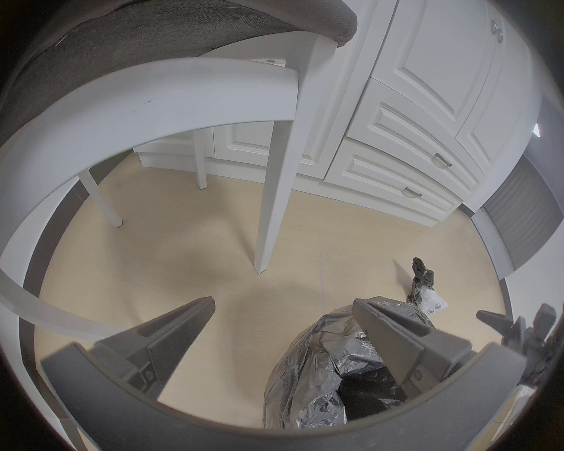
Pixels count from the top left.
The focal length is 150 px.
> Guess how far the surface at (357, 144) is from the lens. Give it in metres. Number only.
0.412
> Please compute the straight-line distance between the surface at (143, 223) and the surface at (155, 160). Give it in metres. Number only.
0.308
> Please report the distance between the lens and the surface at (155, 160). Give it in metres. Number only.
0.499
> I want to know how far the surface at (373, 126) is from the camera. Give it in metres. Number only.
0.352
> Could you tell me how far apart the surface at (357, 144) and the surface at (373, 126) really are, in metres? Number only.
0.075
> Okay, the surface at (302, 206) versus the surface at (159, 215): which one's closer to the camera?
surface at (159, 215)
